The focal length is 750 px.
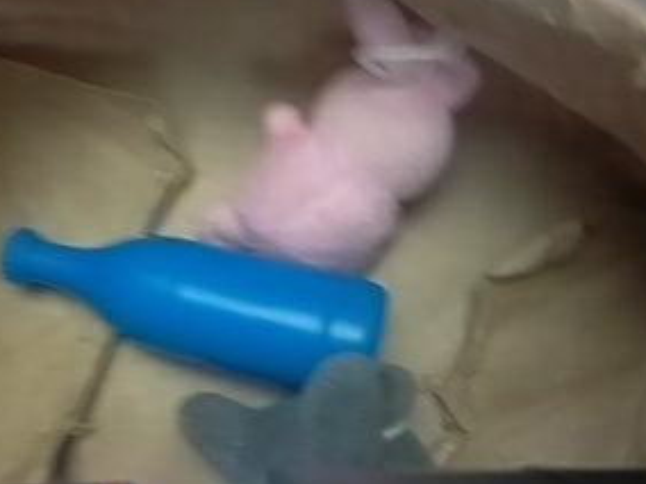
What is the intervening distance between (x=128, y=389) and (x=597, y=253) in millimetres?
145

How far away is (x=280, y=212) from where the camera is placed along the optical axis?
21.1cm

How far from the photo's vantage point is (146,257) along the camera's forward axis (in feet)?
0.682

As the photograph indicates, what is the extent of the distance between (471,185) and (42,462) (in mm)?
157

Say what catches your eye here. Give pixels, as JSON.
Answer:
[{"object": "gray animal", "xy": [303, 419]}]

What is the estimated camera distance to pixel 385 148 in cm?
20.3

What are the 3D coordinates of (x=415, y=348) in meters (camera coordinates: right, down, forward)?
(0.028, 0.032, 0.234)

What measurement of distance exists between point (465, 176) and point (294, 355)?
81 millimetres

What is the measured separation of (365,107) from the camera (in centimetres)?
20.3

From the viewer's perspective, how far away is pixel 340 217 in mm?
210

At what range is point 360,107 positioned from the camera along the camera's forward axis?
203 mm

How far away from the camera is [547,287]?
0.234 metres

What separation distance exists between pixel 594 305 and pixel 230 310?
0.352ft

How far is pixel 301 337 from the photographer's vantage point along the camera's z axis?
0.659 ft

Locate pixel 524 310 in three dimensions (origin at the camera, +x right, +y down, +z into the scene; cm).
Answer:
(5.9, 2.0, 23.3)
